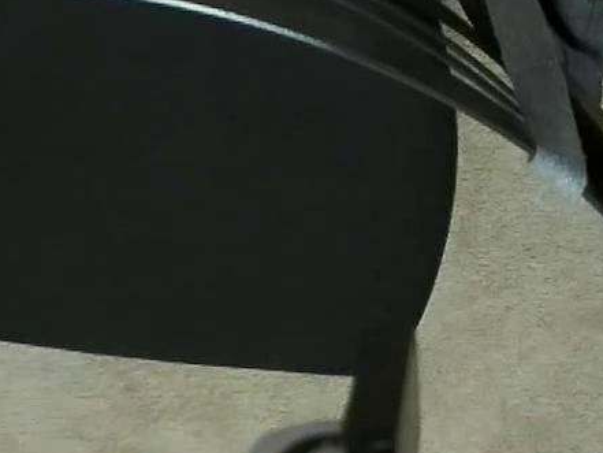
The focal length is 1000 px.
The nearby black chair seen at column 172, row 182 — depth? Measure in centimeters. It's 86.8 centimeters away.
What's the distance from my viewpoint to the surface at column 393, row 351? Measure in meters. Depth: 0.145 meters.
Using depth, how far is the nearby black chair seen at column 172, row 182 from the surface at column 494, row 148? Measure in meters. 0.707 meters
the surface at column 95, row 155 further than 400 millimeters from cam Yes.
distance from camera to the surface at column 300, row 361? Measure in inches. Roughly 39.0 inches.
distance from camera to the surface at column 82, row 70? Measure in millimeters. Estimated at 828 millimeters.
